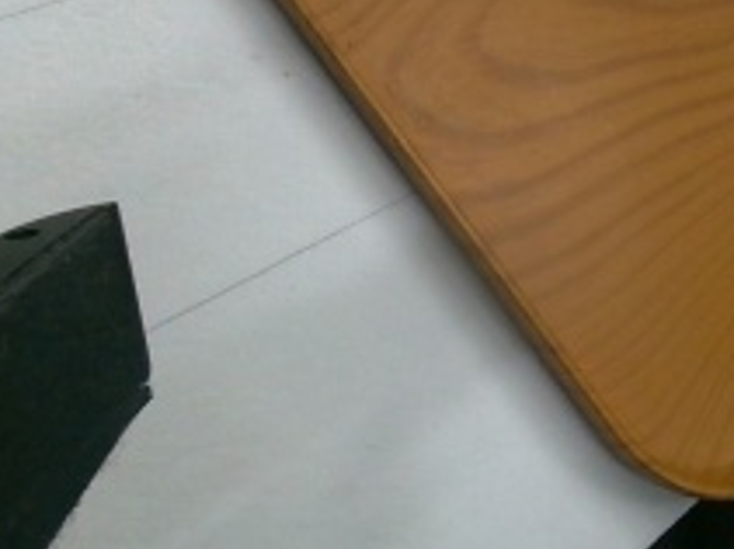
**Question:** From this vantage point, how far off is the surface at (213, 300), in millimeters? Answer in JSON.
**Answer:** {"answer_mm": 179}

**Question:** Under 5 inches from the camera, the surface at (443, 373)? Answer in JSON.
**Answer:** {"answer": false}

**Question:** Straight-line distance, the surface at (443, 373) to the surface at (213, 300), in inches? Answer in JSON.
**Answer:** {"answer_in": 2.2}

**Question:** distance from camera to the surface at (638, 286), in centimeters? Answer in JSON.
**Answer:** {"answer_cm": 19.8}

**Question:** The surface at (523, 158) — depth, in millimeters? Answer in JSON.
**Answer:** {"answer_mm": 209}

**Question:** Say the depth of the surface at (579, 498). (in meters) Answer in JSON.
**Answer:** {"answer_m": 0.173}

